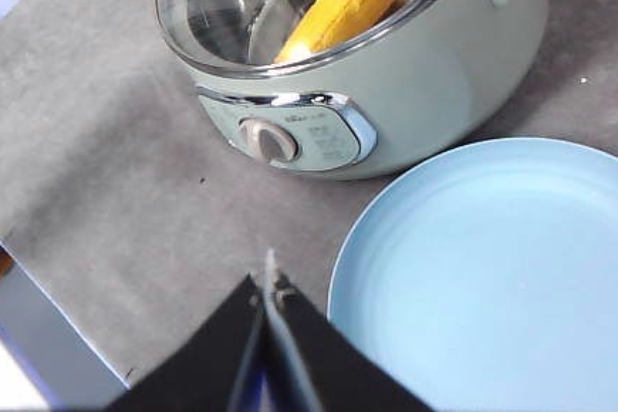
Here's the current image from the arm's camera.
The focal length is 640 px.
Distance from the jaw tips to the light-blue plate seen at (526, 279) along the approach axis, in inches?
7.8 in from the fingertips.
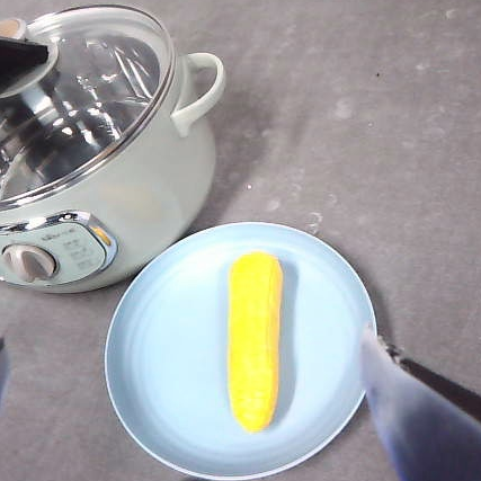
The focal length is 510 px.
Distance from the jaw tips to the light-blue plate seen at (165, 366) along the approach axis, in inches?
8.6 in from the fingertips.
